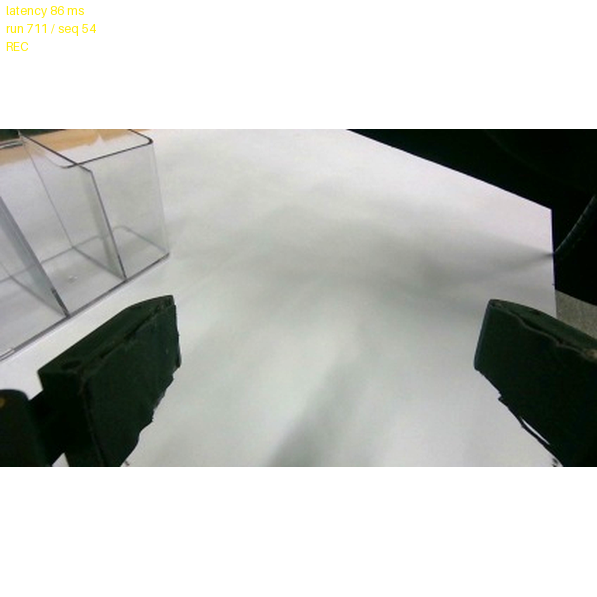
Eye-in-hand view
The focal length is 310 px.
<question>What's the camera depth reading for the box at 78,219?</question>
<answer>about 164 mm</answer>
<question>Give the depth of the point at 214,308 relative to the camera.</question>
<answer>about 214 mm</answer>
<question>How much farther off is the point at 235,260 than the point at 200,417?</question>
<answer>about 89 mm</answer>
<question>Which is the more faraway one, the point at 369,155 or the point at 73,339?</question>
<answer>the point at 369,155</answer>
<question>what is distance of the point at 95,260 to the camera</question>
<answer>about 186 mm</answer>
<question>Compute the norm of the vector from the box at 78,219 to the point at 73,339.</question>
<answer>about 71 mm</answer>
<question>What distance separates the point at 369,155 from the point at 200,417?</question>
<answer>about 442 mm</answer>
